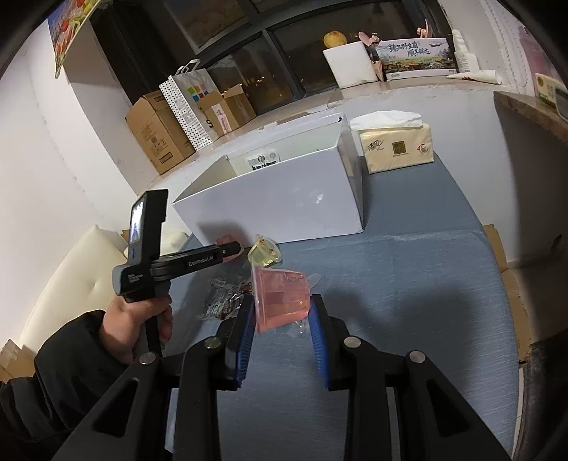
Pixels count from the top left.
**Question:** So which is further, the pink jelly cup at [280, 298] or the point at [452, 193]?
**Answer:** point at [452, 193]

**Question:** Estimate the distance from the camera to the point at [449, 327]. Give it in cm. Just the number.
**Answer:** 13.6

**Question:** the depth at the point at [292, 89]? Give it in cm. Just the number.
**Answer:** 85.4

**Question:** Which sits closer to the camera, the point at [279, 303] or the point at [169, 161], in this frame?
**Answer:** point at [279, 303]

